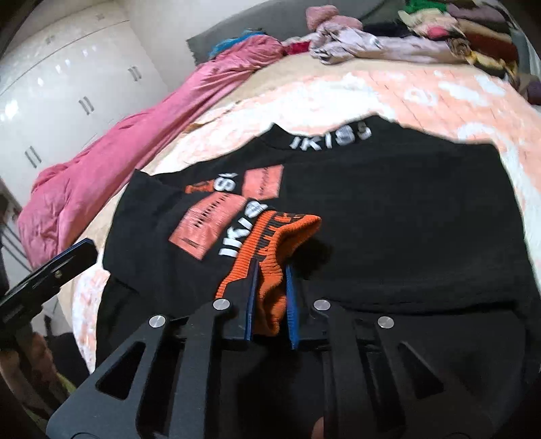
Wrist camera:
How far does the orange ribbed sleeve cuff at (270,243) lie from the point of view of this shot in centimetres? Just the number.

11.5

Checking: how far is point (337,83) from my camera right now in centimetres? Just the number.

36.7

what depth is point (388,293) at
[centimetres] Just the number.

10.0

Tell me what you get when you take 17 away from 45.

Taking 17 away from 45 leaves 28.

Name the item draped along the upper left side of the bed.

It is a long piece of pink cloth.

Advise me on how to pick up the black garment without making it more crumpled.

Grip it gently at two far-apart points along one edge, such as the shoulders, and lift slowly so it hangs straight.

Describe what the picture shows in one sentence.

Black gripper parts reach in over a bed where a black garment with orange and white details is laid out, with a pink cloth, piles of folded clothes and white cabinets behind it.

